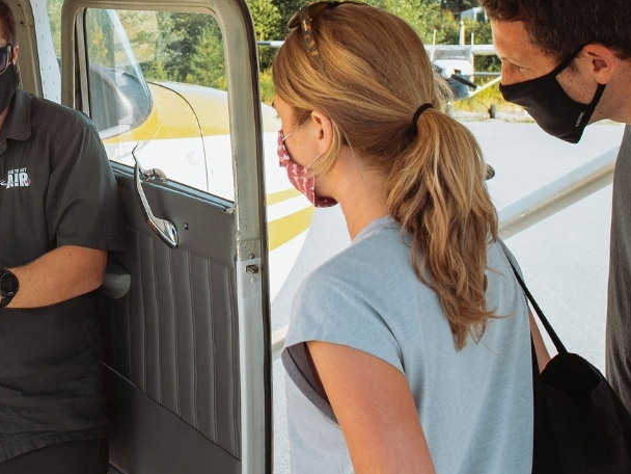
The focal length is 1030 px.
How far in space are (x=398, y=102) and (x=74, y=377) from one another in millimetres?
1644

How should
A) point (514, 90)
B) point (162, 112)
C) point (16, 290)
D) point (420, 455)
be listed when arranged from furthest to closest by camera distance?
point (162, 112) → point (16, 290) → point (514, 90) → point (420, 455)

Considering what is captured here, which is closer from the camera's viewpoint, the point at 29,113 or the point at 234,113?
the point at 234,113

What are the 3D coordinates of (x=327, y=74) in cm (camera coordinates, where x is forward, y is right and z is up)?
(148, 2, 24)

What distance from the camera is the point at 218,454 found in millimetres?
2729

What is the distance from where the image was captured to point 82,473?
2829mm

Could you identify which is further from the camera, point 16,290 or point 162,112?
point 162,112

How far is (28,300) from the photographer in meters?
2.62

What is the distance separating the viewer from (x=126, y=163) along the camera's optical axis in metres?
3.34

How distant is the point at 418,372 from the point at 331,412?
0.13m

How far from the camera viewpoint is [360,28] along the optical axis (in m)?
1.49

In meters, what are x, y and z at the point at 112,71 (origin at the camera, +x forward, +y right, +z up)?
(3.65, -0.72, 0.59)

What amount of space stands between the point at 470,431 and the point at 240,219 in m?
1.02

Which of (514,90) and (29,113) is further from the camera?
(29,113)

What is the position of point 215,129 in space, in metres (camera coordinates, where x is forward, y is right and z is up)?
(3.09, -0.30, 0.32)

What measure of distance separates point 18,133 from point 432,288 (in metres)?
1.68

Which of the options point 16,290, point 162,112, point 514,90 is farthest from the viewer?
point 162,112

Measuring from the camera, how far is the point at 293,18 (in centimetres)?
164

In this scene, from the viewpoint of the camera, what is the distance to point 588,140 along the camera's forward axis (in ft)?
51.9

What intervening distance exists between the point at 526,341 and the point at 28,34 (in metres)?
2.60

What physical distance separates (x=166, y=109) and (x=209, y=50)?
0.91 feet

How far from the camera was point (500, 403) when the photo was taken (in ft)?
4.78

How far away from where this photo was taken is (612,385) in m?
2.27
